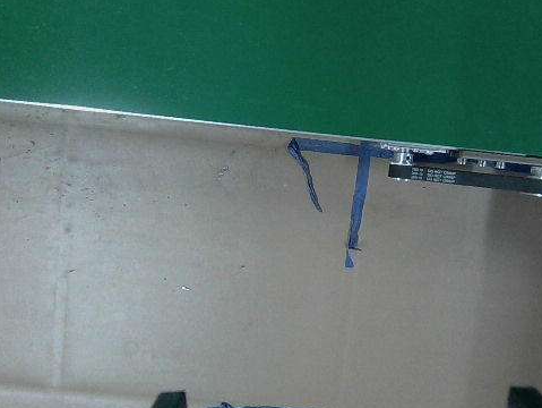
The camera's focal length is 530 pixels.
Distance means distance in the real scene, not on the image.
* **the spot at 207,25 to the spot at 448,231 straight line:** 25.7 cm
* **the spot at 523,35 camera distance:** 36.0 cm
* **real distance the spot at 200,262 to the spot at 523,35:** 30.7 cm
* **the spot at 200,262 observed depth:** 45.9 cm
